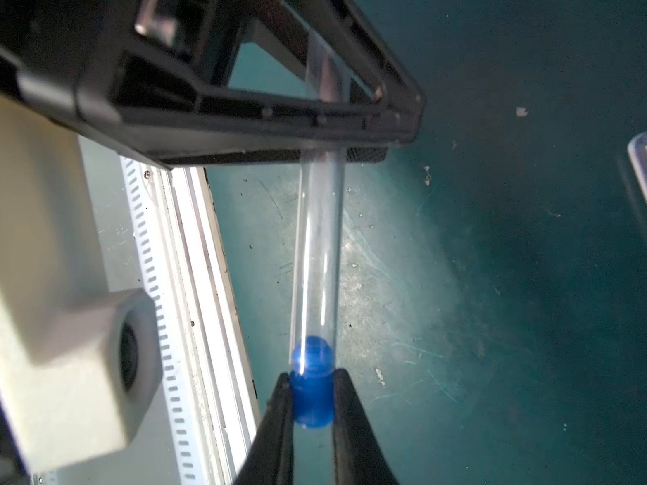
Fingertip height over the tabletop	12 centimeters.
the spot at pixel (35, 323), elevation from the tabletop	18 centimeters.
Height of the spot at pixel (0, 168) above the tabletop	19 centimeters.
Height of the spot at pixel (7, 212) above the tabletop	19 centimeters.
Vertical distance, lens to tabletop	21 centimeters.
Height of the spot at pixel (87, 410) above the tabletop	18 centimeters.
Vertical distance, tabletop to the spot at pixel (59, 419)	18 centimeters.
